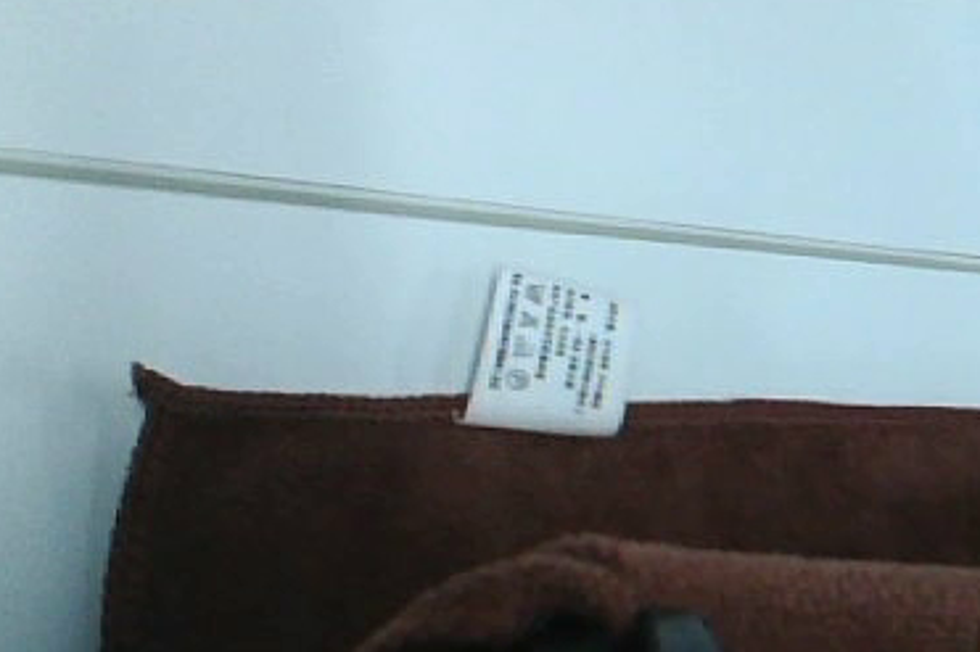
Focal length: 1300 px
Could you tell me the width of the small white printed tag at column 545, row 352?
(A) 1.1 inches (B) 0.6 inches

(A) 1.1 inches

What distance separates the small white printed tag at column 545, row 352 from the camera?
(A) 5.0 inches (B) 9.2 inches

(B) 9.2 inches

